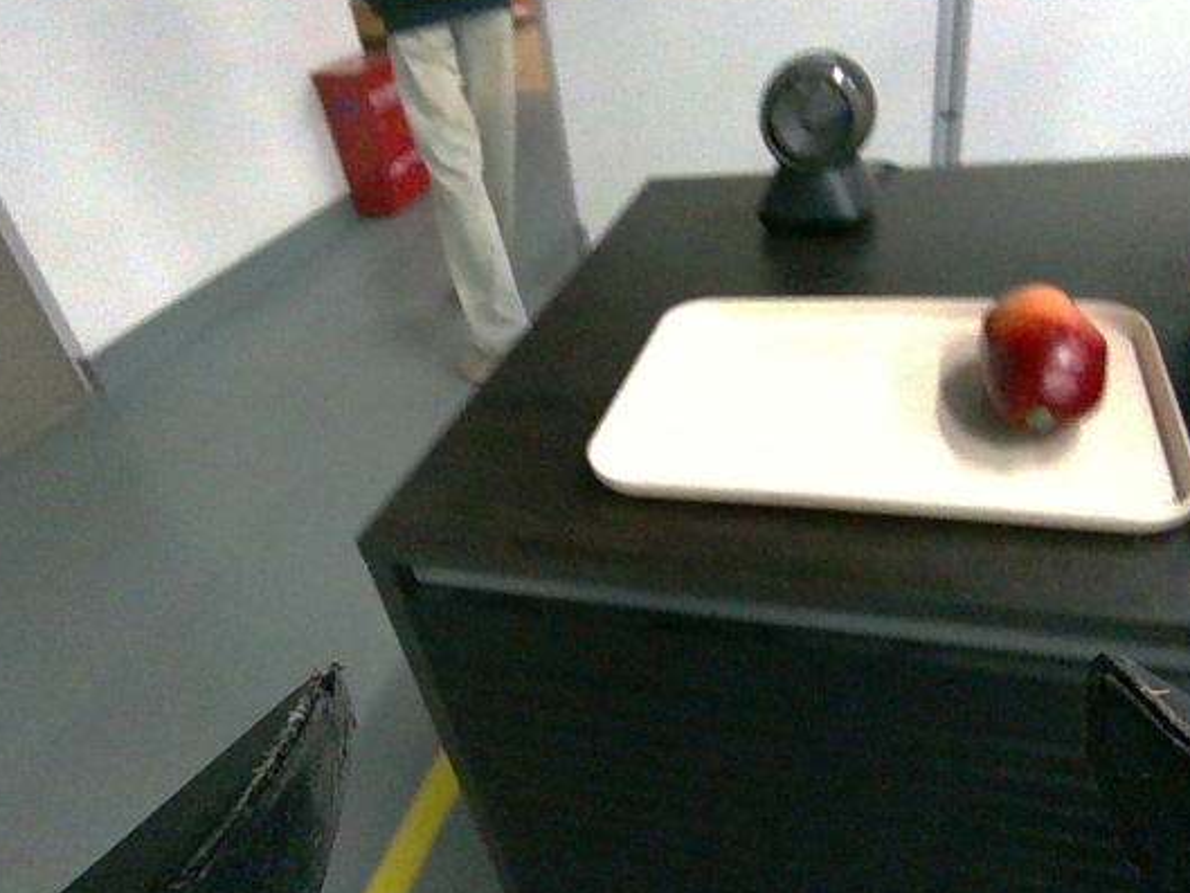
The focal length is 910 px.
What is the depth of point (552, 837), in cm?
59.1
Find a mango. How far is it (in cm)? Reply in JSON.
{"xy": [1040, 352], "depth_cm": 44.8}
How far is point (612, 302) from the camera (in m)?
0.693
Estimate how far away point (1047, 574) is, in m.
0.399
